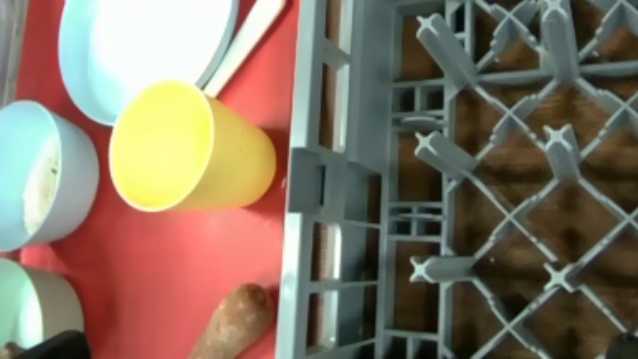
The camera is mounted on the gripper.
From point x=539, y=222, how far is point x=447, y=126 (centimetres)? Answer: 7.3 cm
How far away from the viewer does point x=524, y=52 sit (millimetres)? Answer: 291 mm
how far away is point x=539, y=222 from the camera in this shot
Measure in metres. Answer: 0.282 m
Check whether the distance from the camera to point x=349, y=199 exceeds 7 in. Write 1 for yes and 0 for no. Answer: 1
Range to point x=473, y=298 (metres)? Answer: 0.287 m
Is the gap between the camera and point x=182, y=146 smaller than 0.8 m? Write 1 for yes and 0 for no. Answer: 1
